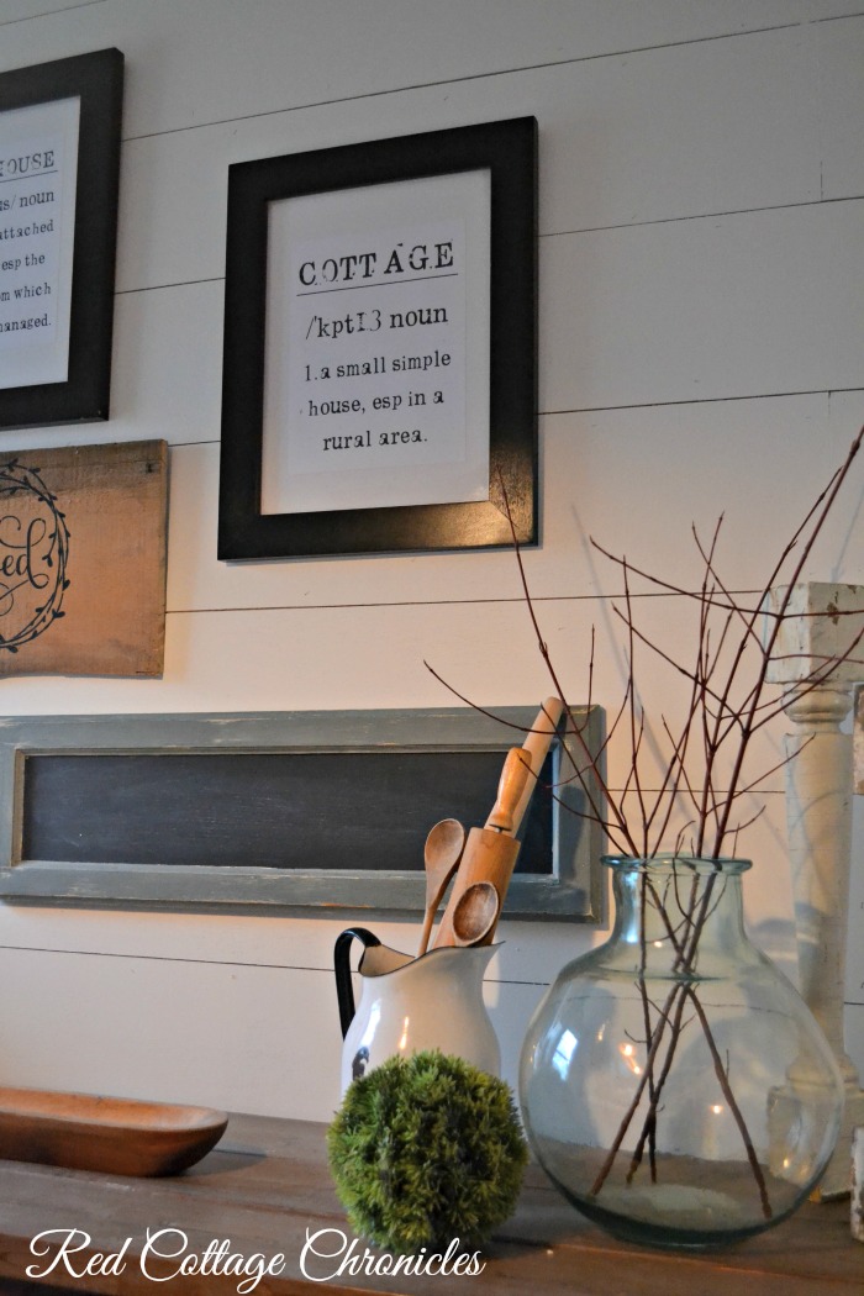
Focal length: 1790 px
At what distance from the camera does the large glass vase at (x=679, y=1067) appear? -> Looks like 4.4 feet.
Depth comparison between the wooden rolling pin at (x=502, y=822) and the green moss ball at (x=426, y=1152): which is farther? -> I'd go with the wooden rolling pin.
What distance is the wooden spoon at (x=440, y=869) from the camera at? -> The camera is 5.3 feet from the wooden spoon at (x=440, y=869).
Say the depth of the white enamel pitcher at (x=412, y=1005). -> It's about 4.9 feet away.
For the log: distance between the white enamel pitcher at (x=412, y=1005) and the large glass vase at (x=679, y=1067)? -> 0.8 feet
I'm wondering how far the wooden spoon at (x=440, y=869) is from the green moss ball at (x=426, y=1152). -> That's roughly 1.1 feet.
